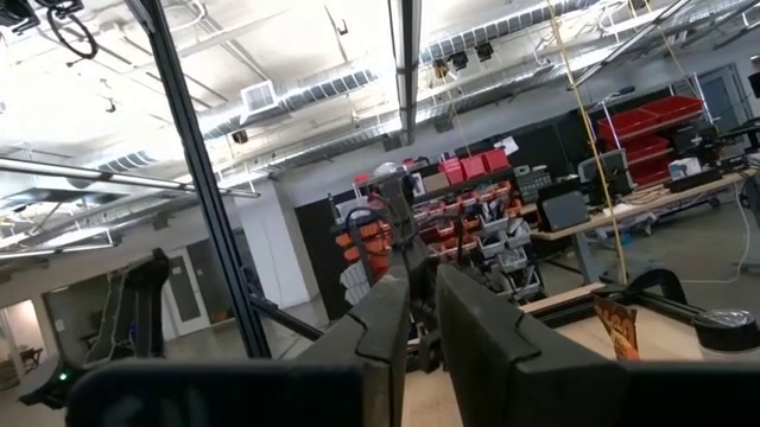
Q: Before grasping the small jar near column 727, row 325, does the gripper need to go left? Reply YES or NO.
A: NO
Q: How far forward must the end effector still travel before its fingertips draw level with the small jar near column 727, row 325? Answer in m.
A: 0.184 m
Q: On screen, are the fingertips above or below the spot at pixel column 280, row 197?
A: below
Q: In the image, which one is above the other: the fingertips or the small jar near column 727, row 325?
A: the fingertips
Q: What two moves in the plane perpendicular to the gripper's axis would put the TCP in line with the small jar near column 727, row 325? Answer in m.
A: right by 0.293 m, down by 0.153 m
